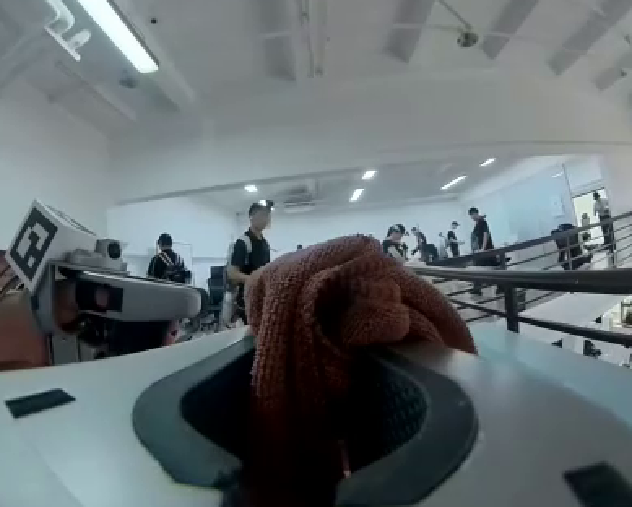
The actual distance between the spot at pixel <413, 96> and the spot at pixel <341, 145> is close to 1.2 m.
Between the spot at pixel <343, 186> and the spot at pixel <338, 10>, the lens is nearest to the spot at pixel <338, 10>.
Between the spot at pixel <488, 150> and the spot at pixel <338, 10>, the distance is 2.5 m.
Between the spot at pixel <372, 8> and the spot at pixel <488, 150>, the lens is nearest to the spot at pixel <372, 8>.
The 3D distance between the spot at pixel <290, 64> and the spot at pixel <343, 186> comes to 3.2 m.
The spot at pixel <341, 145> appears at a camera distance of 2.6 m.
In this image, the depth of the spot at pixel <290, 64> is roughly 2.4 m.
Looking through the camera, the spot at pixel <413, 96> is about 2.6 m away.
